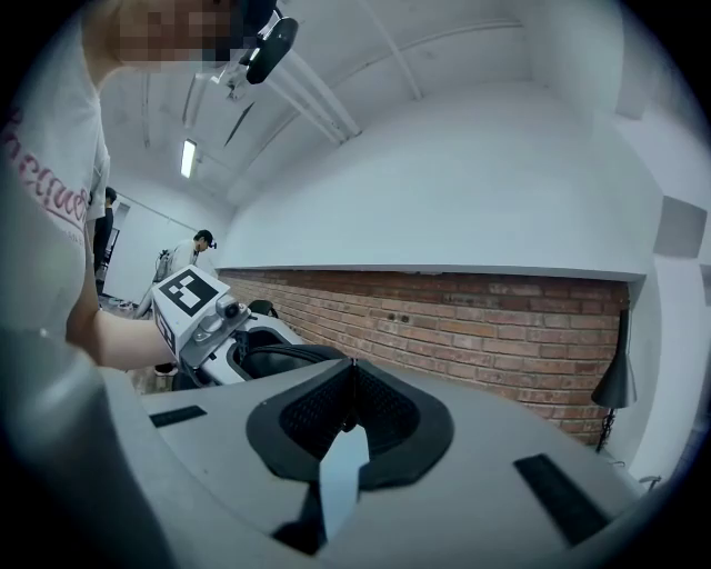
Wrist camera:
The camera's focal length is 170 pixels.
camera depth of pixel column 252, row 335:
0.19 m
point-to-point distance pixel column 252, row 335–pixel column 486, row 186:
0.98 m
lens-to-pixel column 390, row 229 distance:
0.85 m
depth reading for pixel column 348, row 266:
0.96 m
farthest of pixel column 223, row 256 and pixel column 490, row 160:
Pixel column 223, row 256
pixel column 486, row 186 or pixel column 346, row 258 farther away:
Pixel column 346, row 258
